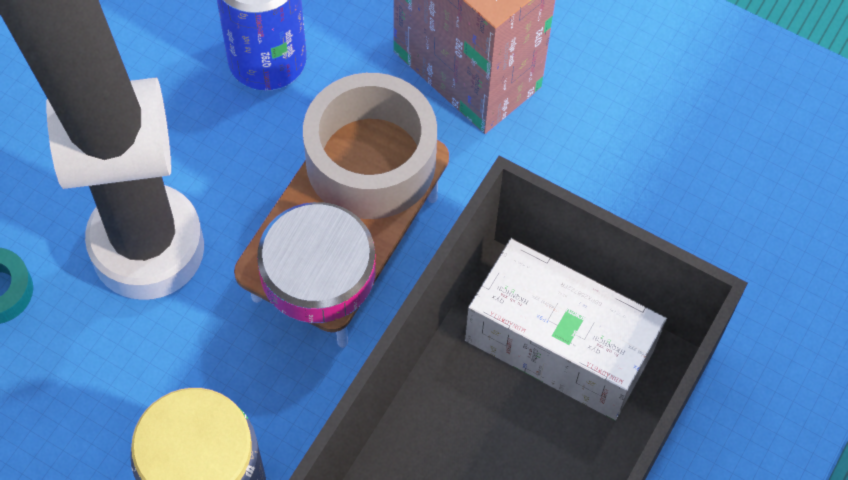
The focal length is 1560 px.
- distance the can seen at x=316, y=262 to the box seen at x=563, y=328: 18 cm
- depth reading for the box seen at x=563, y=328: 113 cm
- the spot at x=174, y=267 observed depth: 119 cm
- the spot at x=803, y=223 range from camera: 125 cm
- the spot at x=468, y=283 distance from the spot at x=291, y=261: 16 cm
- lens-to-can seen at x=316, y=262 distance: 112 cm
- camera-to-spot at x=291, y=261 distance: 112 cm
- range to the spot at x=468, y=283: 122 cm
